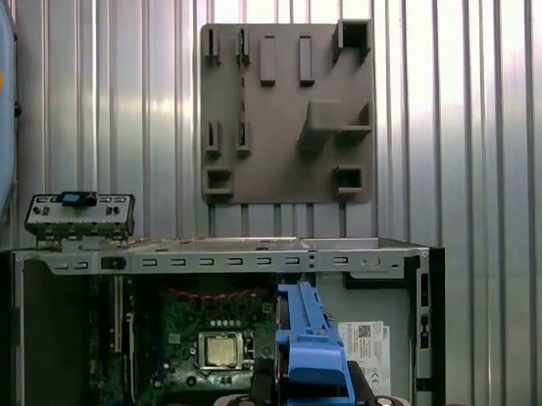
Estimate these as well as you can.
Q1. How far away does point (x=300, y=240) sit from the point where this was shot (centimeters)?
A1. 43.1 cm

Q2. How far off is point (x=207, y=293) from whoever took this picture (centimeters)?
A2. 30.9 cm

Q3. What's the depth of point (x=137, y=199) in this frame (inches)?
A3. 18.7 in

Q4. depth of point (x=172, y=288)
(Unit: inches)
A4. 12.3 in

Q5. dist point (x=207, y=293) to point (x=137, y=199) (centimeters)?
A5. 21.4 cm

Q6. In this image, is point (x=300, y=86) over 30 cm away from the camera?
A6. yep

